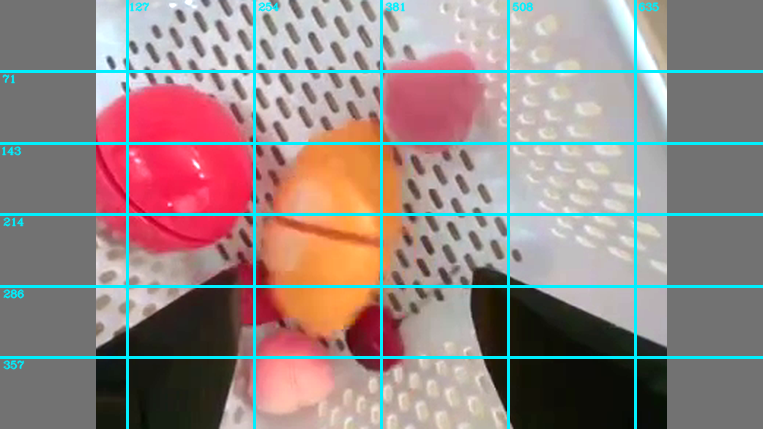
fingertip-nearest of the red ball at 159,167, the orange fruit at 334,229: orange fruit
